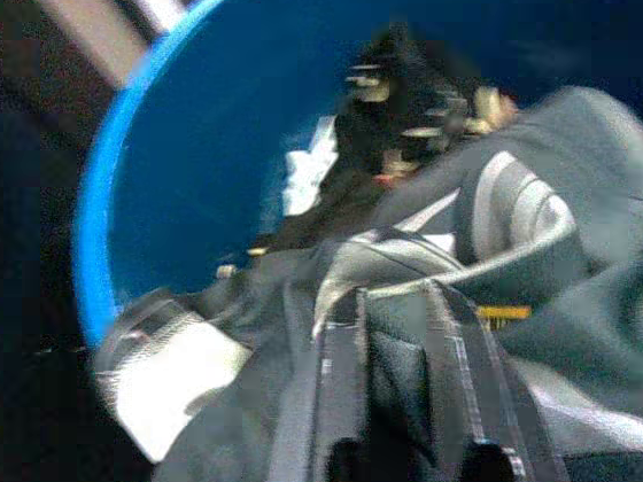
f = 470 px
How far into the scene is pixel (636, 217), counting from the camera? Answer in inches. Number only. 4.8
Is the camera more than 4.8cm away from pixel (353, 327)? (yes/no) Yes.
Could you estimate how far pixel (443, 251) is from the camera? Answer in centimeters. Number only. 12.1
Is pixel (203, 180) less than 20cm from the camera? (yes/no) No.
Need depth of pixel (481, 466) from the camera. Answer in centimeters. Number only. 6.5
